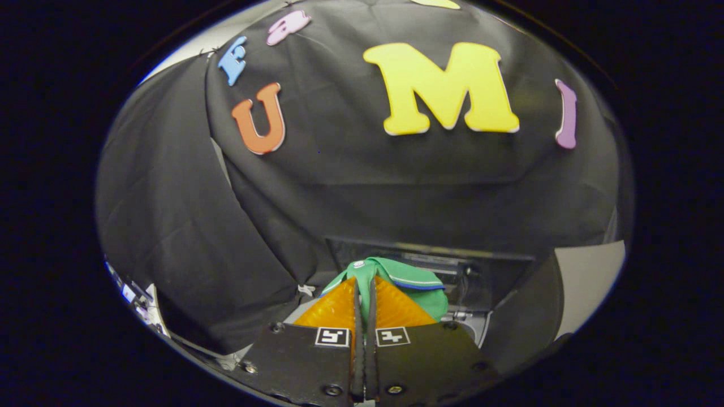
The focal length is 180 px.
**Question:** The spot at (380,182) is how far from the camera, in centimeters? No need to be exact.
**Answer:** 56 cm

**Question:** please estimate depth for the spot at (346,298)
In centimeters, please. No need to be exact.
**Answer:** 10 cm

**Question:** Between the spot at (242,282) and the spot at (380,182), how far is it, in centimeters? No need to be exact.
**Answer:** 107 cm

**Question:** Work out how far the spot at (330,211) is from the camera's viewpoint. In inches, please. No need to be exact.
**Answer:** 28 in

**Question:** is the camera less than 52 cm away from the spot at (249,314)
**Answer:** no

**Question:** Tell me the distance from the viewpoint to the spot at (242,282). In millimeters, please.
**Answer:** 832 mm

